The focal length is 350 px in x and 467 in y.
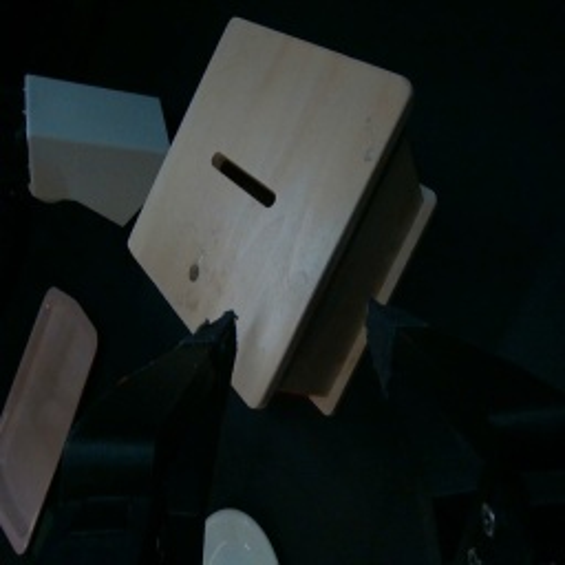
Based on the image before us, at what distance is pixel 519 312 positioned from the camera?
22.1cm

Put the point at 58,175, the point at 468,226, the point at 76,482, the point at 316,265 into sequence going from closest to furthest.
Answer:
the point at 76,482 → the point at 316,265 → the point at 468,226 → the point at 58,175

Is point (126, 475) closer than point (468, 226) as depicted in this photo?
Yes

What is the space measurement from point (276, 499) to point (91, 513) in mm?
232

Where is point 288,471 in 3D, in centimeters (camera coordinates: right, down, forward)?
(0.3, 11.4, 27.7)

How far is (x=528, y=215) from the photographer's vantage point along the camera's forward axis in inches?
9.03

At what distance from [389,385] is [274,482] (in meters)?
0.187

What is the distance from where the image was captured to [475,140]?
25.7 centimetres

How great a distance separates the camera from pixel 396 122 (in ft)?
0.565

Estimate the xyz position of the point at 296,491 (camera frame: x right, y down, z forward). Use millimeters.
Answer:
(10, 123, 269)

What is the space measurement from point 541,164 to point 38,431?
0.589 metres

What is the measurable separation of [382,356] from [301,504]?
0.174 metres

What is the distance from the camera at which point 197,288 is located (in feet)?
0.699

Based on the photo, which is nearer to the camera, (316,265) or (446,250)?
(316,265)

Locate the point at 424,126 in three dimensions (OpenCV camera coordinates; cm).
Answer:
(11.4, -9.4, 27.9)

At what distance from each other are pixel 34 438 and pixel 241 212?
44.4 cm

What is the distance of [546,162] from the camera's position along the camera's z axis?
0.231 m

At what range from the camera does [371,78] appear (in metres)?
0.181

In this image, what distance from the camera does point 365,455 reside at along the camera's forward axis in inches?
9.82

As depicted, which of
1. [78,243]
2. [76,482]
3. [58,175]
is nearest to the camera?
[76,482]

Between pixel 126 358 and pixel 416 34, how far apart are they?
0.390 meters

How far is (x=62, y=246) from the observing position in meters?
0.534

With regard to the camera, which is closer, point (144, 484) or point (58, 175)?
point (144, 484)
